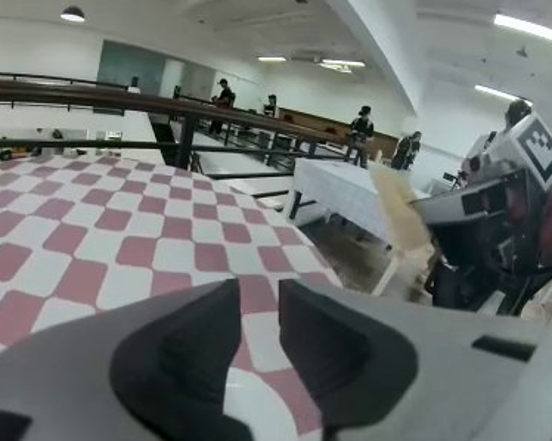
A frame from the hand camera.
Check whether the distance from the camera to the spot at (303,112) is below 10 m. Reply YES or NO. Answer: YES.
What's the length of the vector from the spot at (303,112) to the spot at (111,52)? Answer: About 5.19 m.
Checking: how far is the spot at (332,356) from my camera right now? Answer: About 0.07 m.
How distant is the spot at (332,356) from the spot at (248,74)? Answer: About 7.08 m.
